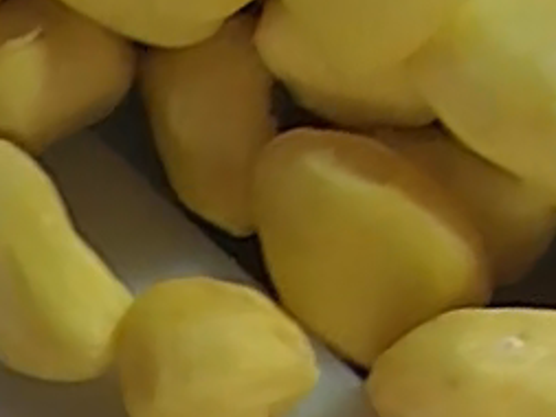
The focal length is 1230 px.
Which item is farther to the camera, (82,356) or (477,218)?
(477,218)

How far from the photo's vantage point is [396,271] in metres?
0.39

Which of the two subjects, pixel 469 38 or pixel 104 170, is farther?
pixel 104 170

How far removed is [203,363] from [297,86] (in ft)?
0.39

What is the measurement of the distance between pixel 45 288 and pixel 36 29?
94mm

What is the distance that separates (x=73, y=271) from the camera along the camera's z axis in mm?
361

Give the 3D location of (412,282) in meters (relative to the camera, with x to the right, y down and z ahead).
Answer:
(0.042, 0.023, 0.393)

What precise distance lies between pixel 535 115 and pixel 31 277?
0.16m

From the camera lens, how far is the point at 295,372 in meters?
0.36

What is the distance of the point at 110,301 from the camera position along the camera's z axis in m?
0.36

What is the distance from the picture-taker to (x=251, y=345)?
34.8 cm

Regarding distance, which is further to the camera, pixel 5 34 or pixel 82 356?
pixel 5 34

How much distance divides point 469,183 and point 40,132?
0.480 ft

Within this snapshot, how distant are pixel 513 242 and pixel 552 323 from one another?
46 millimetres

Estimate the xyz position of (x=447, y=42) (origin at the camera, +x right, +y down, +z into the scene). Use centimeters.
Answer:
(5.1, -5.0, 37.9)

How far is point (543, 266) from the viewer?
0.43m

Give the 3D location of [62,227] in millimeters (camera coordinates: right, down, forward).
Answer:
(-65, 6, 368)

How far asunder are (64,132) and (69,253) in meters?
0.08

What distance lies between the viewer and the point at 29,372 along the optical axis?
367 millimetres

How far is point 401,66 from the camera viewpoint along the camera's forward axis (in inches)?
14.98

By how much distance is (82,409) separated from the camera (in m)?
0.36
